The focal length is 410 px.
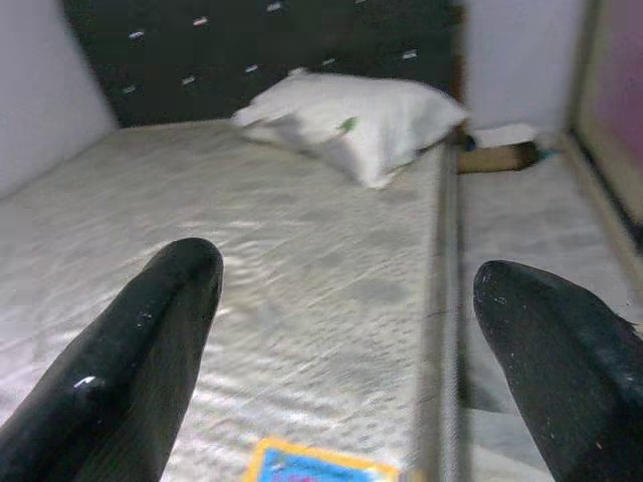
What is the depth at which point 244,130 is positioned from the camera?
4.213 feet

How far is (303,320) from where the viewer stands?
63.7 centimetres

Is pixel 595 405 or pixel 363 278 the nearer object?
pixel 595 405

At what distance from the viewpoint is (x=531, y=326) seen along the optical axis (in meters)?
0.078

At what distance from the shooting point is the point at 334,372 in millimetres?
550

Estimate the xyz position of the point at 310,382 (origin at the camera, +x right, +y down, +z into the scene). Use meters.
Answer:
(-0.019, 0.188, 0.541)

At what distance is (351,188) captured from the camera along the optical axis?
0.955 meters

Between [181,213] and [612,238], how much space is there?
3.868ft

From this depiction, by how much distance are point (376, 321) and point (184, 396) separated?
55.0cm

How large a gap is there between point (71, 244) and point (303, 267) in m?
0.577

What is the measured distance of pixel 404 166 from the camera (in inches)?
39.65

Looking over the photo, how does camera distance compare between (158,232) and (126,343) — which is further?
(158,232)

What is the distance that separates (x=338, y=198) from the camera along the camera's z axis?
931 millimetres

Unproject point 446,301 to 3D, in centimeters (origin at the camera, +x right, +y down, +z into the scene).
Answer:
(20.8, 10.7, 70.5)

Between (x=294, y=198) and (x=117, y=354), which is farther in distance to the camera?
(x=294, y=198)

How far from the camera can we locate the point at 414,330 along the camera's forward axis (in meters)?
0.592

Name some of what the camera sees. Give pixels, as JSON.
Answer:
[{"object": "dark tufted headboard", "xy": [282, 39]}]

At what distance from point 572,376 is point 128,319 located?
0.241 ft
